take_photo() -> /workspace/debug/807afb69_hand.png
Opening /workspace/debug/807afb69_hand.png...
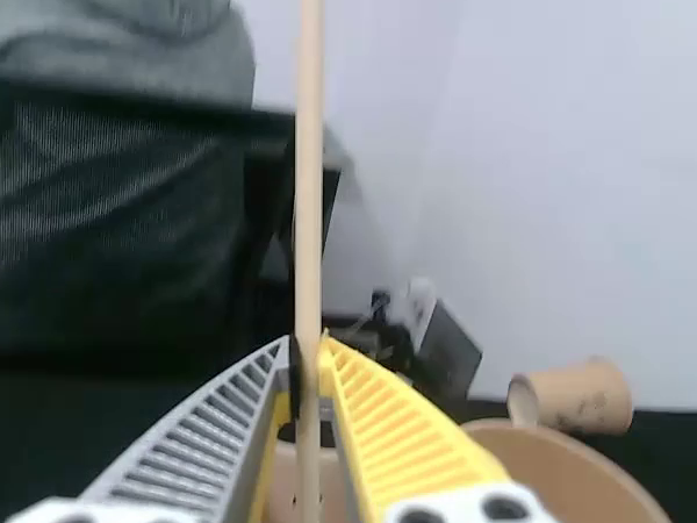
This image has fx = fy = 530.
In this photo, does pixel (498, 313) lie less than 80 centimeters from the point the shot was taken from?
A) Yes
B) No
B)
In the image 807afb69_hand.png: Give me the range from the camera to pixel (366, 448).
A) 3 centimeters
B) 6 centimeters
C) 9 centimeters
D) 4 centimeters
C)
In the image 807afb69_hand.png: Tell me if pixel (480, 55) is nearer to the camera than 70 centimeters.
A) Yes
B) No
B)
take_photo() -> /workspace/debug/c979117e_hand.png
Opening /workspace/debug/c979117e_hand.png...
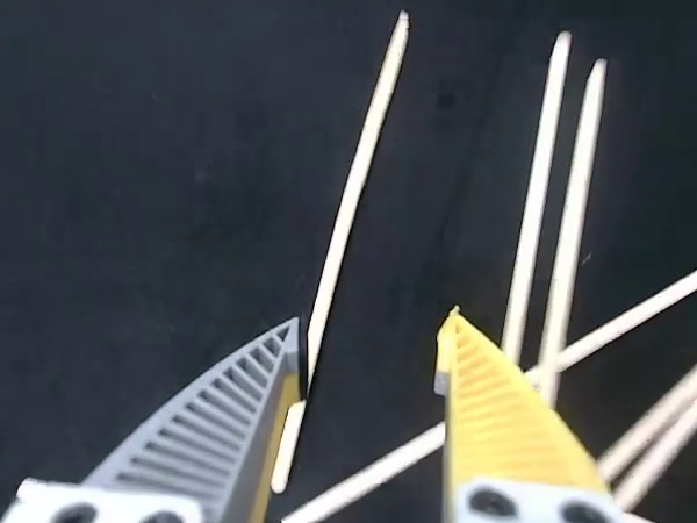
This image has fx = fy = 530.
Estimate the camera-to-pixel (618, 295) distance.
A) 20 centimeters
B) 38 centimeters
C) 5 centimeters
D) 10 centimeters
A)
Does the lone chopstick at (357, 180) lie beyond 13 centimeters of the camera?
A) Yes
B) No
A)
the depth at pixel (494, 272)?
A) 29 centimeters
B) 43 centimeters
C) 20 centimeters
C)
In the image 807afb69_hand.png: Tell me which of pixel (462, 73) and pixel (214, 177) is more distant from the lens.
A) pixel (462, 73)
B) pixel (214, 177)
A)
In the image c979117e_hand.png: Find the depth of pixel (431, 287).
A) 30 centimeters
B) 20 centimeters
B)
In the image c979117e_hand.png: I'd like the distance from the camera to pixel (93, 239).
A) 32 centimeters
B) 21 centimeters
B)
